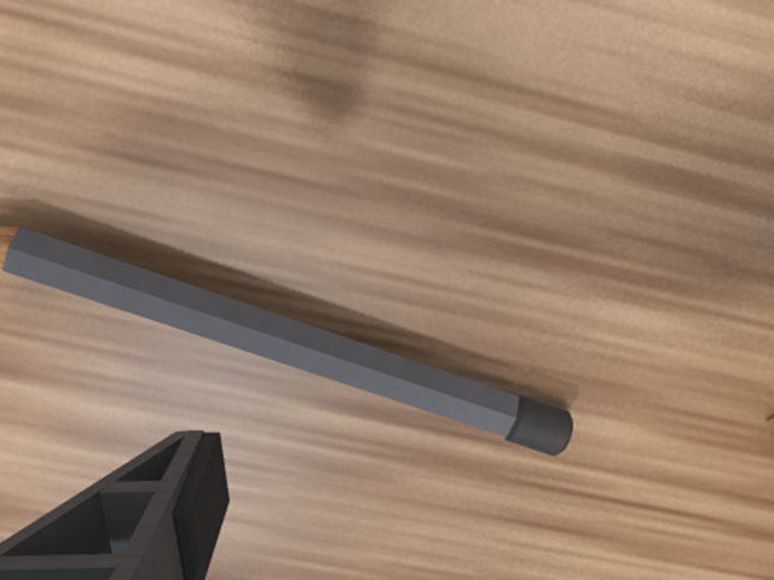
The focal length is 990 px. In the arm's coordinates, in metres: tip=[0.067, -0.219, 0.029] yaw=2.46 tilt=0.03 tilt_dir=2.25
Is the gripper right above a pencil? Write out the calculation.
Pencil: at (266, 334)
Where the gripper would land: (498, 278)
Error right in the image ≈ -0.041 m
Error up in the image ≈ -0.005 m
Image right, in the arm's axes = (cos(yaw), sin(yaw)) = (cos(2.46), sin(2.46)) = (-0.777, 0.630)
Image up, in the arm's axes = (-sin(yaw), cos(yaw)) = (-0.630, -0.777)
Move = error right × image right + error up × image up = -0.041 × (-0.777, 0.630) + (-0.005) × (-0.630, -0.777) = (0.035, -0.022) m
Goal = tip + move = (0.067, -0.219) + (0.035, -0.022) = (0.102, -0.241) m
Length of the move = √(0.035² + (-0.022)²) = 0.041 m
Lined up (within 0.02 m)? 0.041 ≥ 0.02, so no
